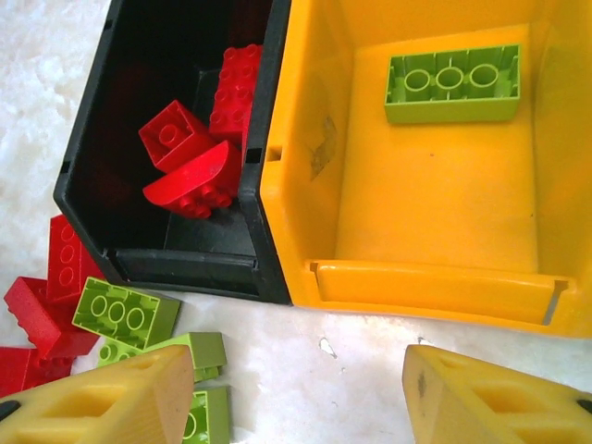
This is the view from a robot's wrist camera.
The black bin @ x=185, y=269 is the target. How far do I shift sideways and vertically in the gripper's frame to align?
left: 5.9 centimetres and down: 3.3 centimetres
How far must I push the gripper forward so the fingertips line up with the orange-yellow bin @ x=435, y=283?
about 5.2 centimetres
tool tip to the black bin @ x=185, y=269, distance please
about 11.8 centimetres
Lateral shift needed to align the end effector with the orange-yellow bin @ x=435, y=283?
right: 5.5 centimetres
